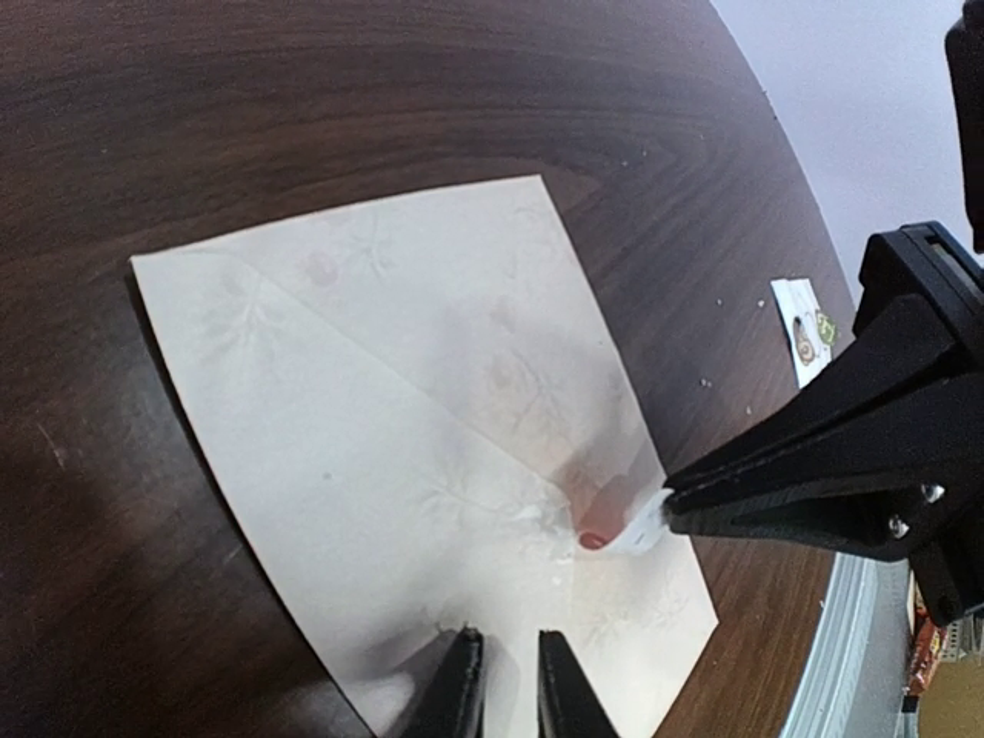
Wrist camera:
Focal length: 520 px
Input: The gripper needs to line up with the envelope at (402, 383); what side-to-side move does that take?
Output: Left by 2.1 cm.
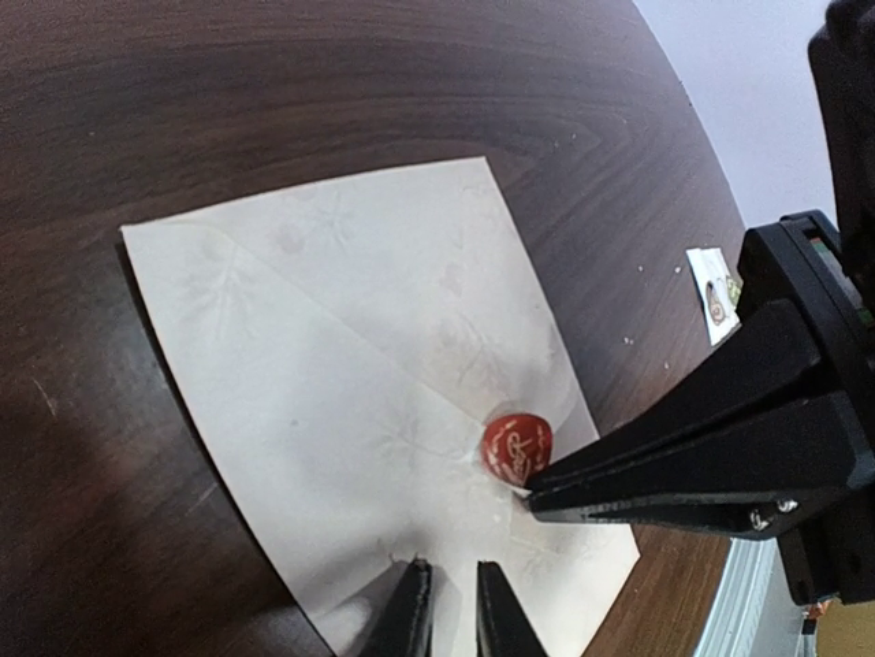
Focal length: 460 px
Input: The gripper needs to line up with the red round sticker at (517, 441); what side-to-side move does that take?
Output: Right by 1.6 cm.
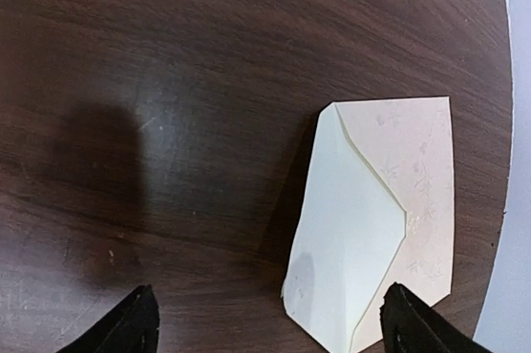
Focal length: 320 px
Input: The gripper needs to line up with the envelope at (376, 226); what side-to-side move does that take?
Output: Right by 6.5 cm.
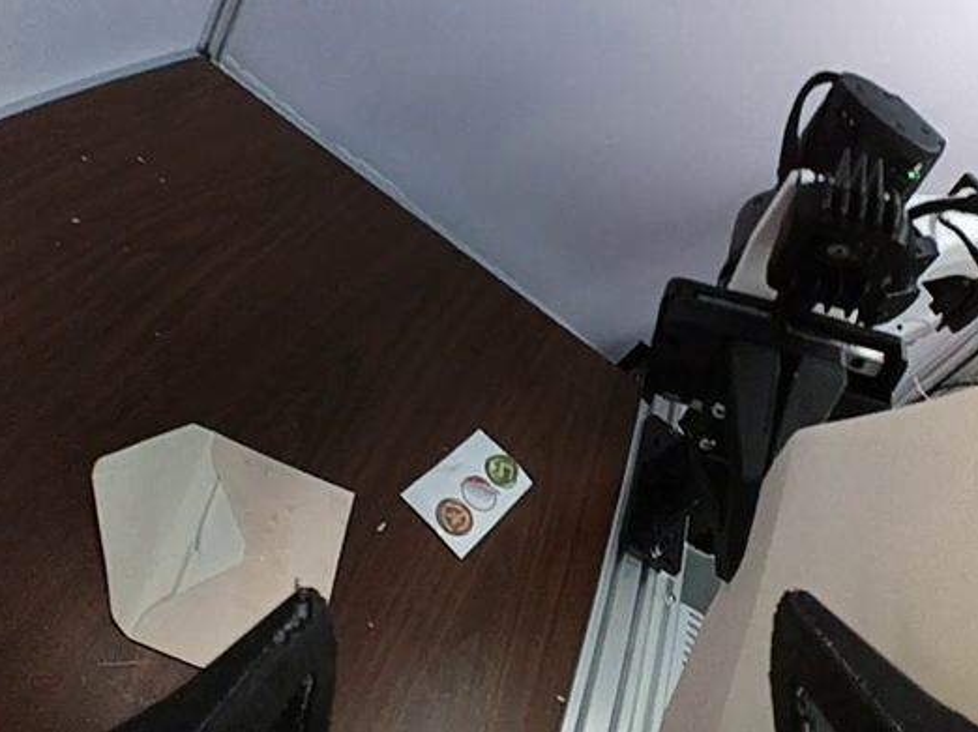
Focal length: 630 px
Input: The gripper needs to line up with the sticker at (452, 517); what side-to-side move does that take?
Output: Left by 7.8 cm.
